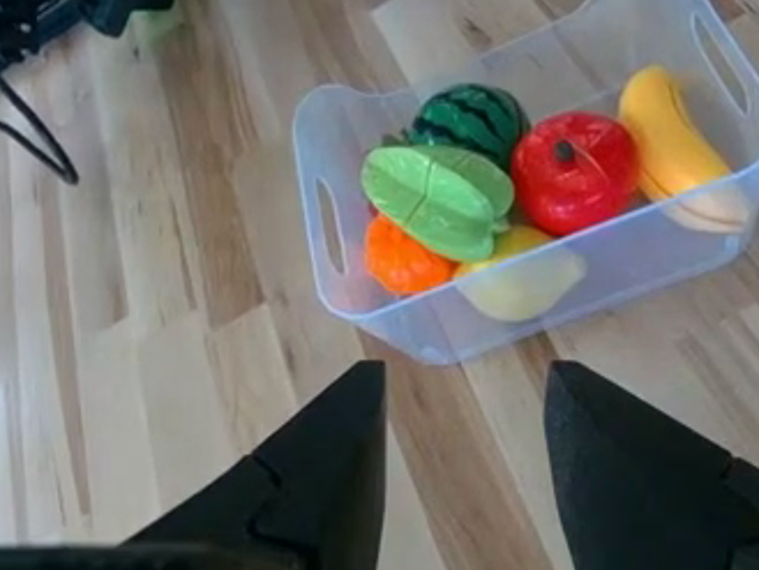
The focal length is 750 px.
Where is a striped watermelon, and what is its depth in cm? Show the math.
Position in the image: (471, 121)
Edges: (423, 105), (519, 135)
Apparent size = sqrt((519 - 423)^2 + (135 - 105)^2) = 101 px
Physical size ≈ 4.9 cm
Distance from the camera = focal length * physical size / apparent size = 750 * 4.9 / 101 = 36.4 cm
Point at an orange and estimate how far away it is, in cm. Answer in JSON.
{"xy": [404, 257], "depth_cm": 34.4}
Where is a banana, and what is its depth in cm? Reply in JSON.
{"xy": [679, 135], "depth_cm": 32.8}
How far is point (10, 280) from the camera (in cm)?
52.0
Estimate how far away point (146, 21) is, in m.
0.602
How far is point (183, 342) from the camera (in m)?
0.437
